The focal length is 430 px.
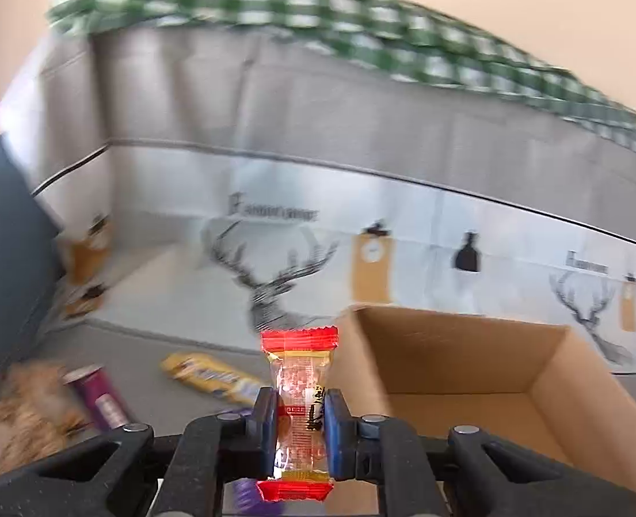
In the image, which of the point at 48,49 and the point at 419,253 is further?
the point at 419,253

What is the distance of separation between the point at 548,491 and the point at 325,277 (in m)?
0.55

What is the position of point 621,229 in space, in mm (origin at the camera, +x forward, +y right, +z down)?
(730, 633, -75)

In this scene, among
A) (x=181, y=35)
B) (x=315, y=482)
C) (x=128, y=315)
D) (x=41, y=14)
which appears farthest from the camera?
(x=41, y=14)

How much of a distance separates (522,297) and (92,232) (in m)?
0.66

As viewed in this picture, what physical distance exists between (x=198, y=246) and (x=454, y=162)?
0.40 m

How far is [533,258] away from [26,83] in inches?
32.14

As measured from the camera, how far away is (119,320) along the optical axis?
428 millimetres

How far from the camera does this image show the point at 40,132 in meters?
0.40

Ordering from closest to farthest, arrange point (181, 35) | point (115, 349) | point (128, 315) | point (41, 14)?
point (115, 349)
point (128, 315)
point (181, 35)
point (41, 14)

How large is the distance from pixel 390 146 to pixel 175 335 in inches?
15.28

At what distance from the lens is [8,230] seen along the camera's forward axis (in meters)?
0.32

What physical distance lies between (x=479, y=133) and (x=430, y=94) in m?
0.10

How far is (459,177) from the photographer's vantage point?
63.4 cm

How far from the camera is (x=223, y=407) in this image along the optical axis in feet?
1.22

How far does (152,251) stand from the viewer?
21.21 inches

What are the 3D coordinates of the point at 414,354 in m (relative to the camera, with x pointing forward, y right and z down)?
(0.393, 0.092, 0.090)

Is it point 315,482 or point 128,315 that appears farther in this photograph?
point 128,315

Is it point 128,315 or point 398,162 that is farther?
point 398,162

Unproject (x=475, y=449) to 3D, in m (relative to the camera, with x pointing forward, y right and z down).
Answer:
(0.082, 0.035, 0.041)

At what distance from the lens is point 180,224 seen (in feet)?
1.77

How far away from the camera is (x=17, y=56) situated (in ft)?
1.88

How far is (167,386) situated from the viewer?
0.38 meters
